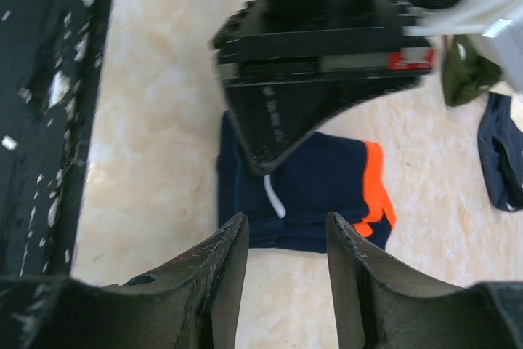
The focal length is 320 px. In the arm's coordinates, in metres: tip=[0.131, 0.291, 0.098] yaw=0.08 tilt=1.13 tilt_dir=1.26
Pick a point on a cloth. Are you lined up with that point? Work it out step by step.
Cloth: at (326, 179)
Going straight down, the gripper lands at: (209, 218)
Error right in the image ≈ 0.090 m
Error up in the image ≈ 0.031 m
Image right, in the arm's axes = (cos(yaw), sin(yaw)) = (cos(0.08), sin(0.08)) = (0.997, 0.080)
Image up, in the arm's axes = (-sin(yaw), cos(yaw)) = (-0.080, 0.997)
Move = error right × image right + error up × image up = 0.090 × (0.997, 0.080) + 0.031 × (-0.080, 0.997) = (0.087, 0.038) m
Goal = tip + move = (0.131, 0.291) + (0.087, 0.038) = (0.218, 0.329) m
Length of the move = √(0.087² + 0.038²) = 0.095 m
Lined up (within 0.02 m)? 0.095 ≥ 0.02, so no
